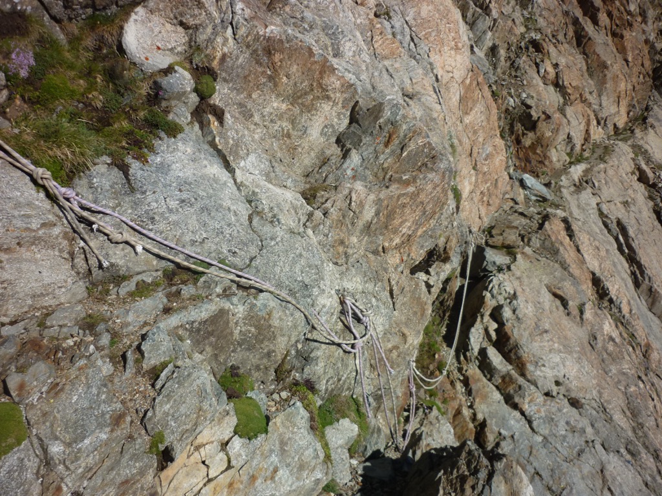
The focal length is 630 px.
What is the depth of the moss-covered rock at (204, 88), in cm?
235.0
